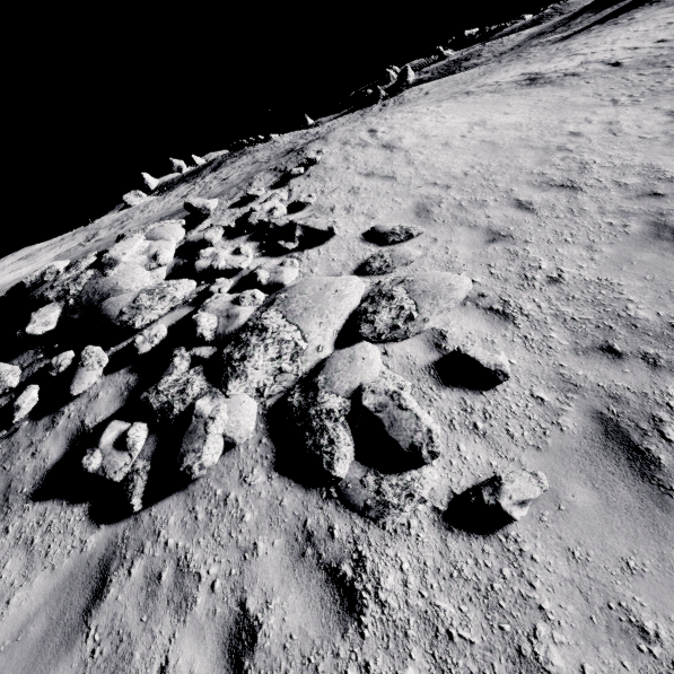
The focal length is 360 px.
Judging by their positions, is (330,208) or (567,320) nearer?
(567,320)

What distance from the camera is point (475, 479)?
3.87 meters

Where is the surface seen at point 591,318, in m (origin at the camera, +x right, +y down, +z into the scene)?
(3.46, -0.25, 5.02)

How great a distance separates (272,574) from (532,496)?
2.66 m

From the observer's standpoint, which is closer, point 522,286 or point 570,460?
point 570,460

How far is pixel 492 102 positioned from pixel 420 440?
16162 millimetres

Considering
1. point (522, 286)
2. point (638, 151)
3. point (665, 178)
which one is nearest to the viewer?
point (522, 286)

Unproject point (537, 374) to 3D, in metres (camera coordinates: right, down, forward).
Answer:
(2.52, 0.46, 4.61)

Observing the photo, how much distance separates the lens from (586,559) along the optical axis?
3152 mm

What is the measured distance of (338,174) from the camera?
35.5 ft

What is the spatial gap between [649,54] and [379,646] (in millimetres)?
22202

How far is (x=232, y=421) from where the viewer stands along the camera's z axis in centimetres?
482

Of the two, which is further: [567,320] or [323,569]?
[567,320]

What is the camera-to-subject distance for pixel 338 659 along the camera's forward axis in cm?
306

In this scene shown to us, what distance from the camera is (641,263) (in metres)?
5.48

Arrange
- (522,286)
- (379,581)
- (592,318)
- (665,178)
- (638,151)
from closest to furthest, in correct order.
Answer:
(379,581)
(592,318)
(522,286)
(665,178)
(638,151)

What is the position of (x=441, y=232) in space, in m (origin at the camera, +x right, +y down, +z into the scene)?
(2.12, -2.14, 7.35)

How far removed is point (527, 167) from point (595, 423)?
6919 millimetres

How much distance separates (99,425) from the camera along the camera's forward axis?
18.9ft

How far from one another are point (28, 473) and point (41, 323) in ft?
11.8

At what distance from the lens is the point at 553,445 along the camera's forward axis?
3.93 m

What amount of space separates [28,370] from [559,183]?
463 inches

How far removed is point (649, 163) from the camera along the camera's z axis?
7507 mm
